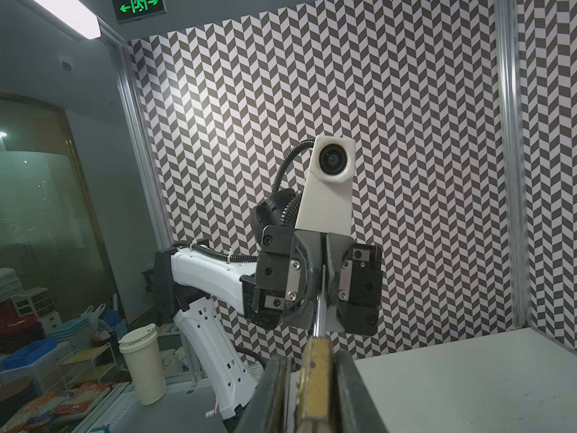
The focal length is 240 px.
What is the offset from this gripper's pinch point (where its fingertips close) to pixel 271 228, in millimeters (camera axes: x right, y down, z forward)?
(-18, -46, 106)

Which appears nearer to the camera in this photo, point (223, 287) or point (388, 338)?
point (223, 287)

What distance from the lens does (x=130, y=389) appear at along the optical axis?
2.541ft

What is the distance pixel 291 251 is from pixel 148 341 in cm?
70.5

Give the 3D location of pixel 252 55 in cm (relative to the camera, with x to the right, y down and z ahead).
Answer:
(-9.1, -41.0, 69.4)

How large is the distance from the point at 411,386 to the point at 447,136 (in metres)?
0.631

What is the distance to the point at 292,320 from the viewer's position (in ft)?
0.534

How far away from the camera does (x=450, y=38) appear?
653mm

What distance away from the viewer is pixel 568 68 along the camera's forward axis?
19.72 inches

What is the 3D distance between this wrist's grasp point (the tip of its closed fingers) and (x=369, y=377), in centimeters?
62.6

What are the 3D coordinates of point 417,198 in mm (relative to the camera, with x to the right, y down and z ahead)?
(384, -48, 691)

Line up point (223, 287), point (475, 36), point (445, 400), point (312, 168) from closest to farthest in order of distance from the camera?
point (312, 168)
point (223, 287)
point (445, 400)
point (475, 36)

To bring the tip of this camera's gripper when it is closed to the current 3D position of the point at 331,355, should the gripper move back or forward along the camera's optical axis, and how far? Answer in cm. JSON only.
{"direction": "back", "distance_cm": 1.7}

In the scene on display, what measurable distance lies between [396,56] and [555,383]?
0.815m

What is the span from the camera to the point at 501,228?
2.233 ft

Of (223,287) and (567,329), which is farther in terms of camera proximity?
(567,329)

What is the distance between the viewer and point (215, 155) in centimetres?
72.4

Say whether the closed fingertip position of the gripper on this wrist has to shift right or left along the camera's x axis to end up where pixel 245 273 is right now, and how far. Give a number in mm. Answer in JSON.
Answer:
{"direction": "left", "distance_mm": 63}

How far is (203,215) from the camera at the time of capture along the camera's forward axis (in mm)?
740

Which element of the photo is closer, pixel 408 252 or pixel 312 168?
pixel 312 168

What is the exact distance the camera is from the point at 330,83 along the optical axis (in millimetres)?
685

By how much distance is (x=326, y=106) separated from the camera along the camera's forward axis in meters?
0.690

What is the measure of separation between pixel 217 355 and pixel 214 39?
2.426ft

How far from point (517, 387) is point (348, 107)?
2.417ft

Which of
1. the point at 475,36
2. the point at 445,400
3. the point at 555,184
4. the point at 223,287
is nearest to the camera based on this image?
the point at 223,287

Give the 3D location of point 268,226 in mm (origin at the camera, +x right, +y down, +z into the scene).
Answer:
(-14, 9, 198)
